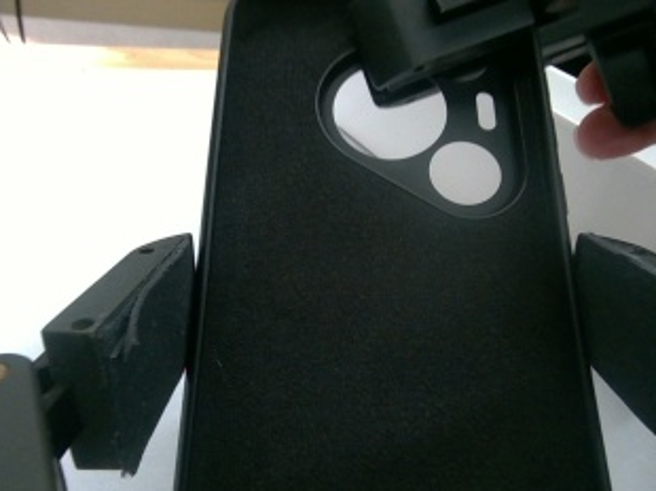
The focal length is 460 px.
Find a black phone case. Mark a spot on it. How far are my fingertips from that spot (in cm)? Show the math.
Where the fingertips would meet: pixel (375, 262), depth ~ 11.2 cm
Black phone case: pixel (392, 390), depth ~ 8.1 cm
Ahead = object depth - fingertip depth = 8.1 - 11.2 = -3.1 cm
Right of the fingertips ~ 0.0 cm
Down from the fingertips ~ 2.2 cm
Total distance = sqrt(ahead**2 + right**2 + down**2) = sqrt((-3.1)**2 + 0.0**2 + 2.2**2) = 3.8 cm
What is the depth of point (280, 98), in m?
0.102
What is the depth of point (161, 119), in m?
0.319
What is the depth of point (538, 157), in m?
0.097
